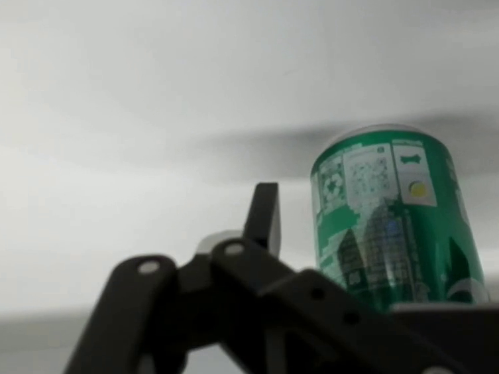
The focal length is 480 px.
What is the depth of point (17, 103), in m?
0.162
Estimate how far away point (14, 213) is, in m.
0.215
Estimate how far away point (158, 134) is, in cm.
17.9
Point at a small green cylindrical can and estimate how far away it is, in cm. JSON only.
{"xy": [395, 244], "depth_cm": 15.6}
